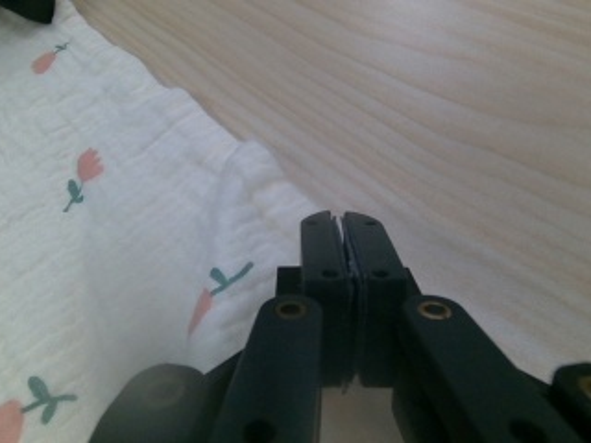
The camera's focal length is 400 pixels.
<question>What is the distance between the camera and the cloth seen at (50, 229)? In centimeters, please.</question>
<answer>Its depth is about 15.8 cm.</answer>
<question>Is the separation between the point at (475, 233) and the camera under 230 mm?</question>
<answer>Yes.</answer>
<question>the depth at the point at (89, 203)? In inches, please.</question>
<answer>6.3 in from the camera.</answer>
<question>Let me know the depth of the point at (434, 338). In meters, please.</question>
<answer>Approximately 0.061 m.</answer>
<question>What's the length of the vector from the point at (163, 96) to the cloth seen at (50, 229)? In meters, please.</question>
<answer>Close to 0.073 m.</answer>
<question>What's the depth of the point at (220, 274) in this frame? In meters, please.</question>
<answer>0.112 m or so.</answer>
